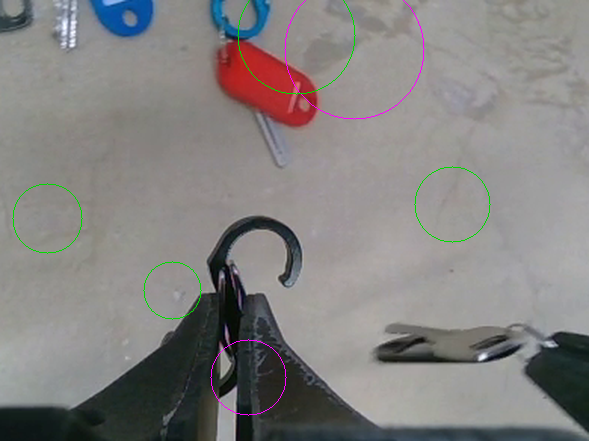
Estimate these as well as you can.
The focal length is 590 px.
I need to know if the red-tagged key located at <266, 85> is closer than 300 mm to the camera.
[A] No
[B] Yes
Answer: B
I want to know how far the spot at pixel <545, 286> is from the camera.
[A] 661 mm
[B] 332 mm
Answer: B
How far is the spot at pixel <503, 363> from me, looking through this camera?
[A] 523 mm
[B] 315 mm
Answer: B
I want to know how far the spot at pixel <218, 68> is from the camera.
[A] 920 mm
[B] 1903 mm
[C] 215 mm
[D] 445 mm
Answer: C
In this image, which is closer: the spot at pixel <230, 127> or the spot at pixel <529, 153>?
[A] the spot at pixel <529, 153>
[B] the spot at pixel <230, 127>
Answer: B
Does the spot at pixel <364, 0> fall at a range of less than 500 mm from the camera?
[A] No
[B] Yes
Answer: B
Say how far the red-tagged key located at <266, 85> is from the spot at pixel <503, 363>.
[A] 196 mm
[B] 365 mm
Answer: A
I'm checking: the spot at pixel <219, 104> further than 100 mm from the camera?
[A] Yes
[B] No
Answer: A
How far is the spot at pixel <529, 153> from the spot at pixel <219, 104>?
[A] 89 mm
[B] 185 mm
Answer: B
